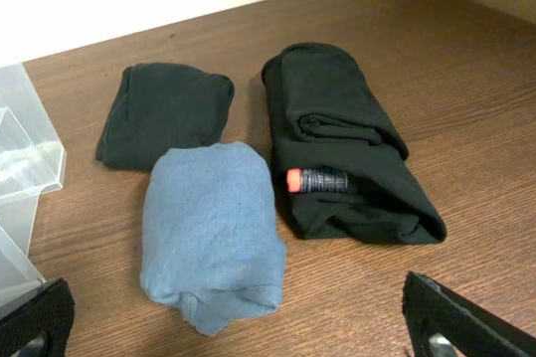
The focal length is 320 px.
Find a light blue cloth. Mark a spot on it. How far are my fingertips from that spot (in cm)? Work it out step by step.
Where the fingertips would meet: pixel (224, 296), depth ≈ 9.5 cm
Light blue cloth: pixel (213, 262), depth ≈ 18.3 cm
Forward = object depth - fingertip depth = 18.3 - 9.5 = 8.8 cm
Right of the fingertips ≈ -0.6 cm
Down from the fingertips ≈ 1.3 cm
Total distance = sqrt(forward^2 + right^2 + down^2) = sqrt(8.8^2 + (-0.6)^2 + 1.3^2) = 8.9 cm
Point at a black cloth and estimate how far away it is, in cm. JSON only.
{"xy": [332, 129], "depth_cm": 25.9}
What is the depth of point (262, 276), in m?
0.180
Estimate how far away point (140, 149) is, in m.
0.299
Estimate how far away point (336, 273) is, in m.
0.230
